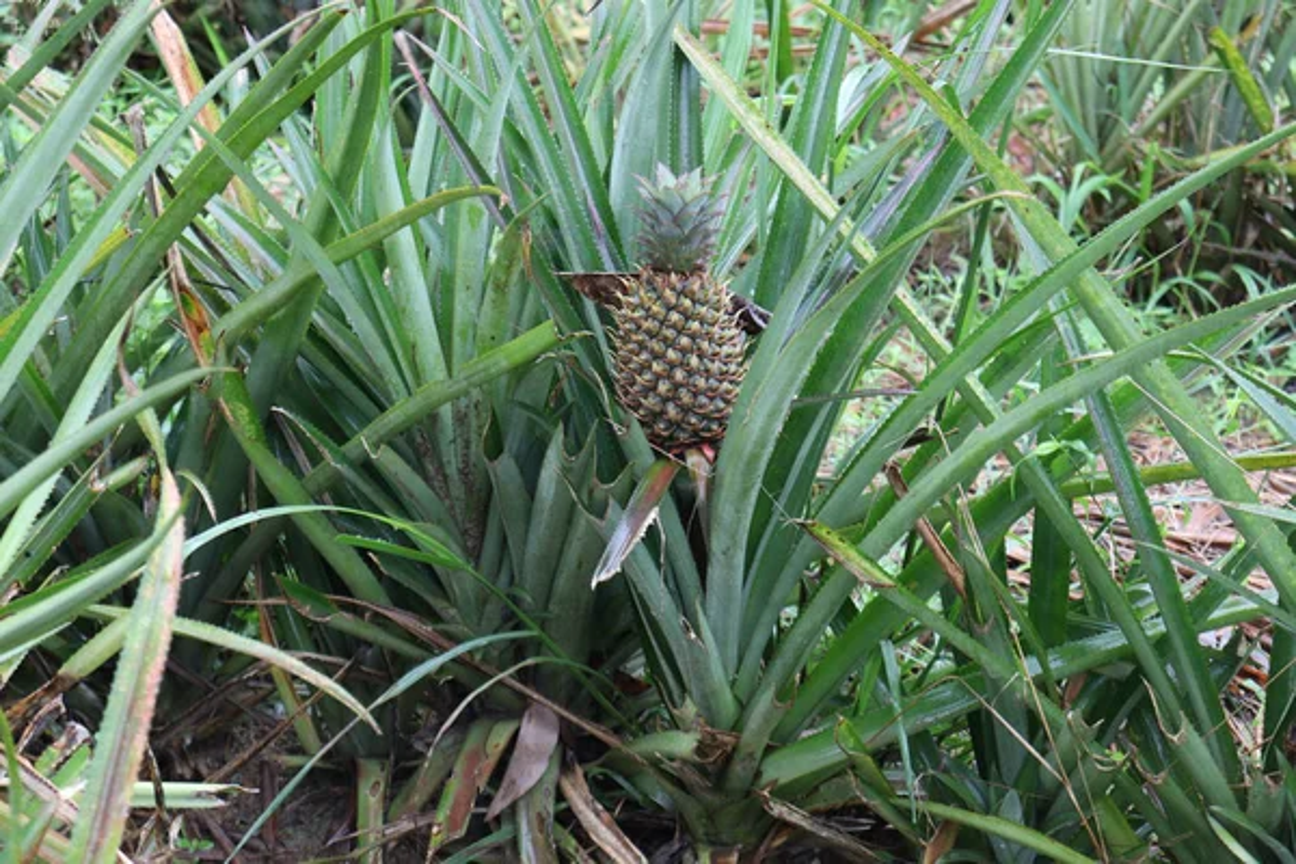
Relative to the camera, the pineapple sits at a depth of 1.85 m.
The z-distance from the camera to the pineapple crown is 1.84 m.
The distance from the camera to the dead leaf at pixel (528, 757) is 1.98 m.
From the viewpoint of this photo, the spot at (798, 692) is 1.93 m away.
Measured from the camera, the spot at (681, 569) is 1.92 m away.
